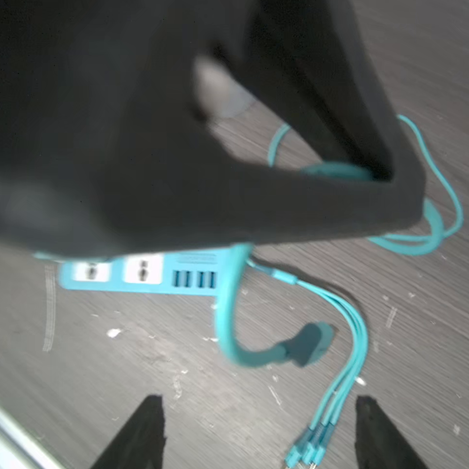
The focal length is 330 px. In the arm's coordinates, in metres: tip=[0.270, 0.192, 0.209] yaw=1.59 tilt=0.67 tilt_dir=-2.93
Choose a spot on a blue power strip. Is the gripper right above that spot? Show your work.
Blue power strip: pixel (186, 272)
Going straight down, the gripper lands at: (310, 334)
Offset right in the picture ~ -0.103 m
Offset up in the picture ~ 0.048 m
Picture right, in the arm's axes = (cos(yaw), sin(yaw)) = (cos(1.59), sin(1.59)) = (-0.019, 1.000)
Picture up, in the arm's axes = (-sin(yaw), cos(yaw)) = (-1.000, -0.019)
Move = offset right * picture right + offset up * picture up = -0.103 * (-0.019, 1.000) + 0.048 * (-1.000, -0.019) = (-0.046, -0.104) m
New position = tip + move = (0.270, 0.192) + (-0.046, -0.104) = (0.224, 0.088) m
Length of the move = sqrt((-0.046)**2 + (-0.104)**2) = 0.114 m
Lined up (within 0.02 m)? 0.114 >= 0.02, so no
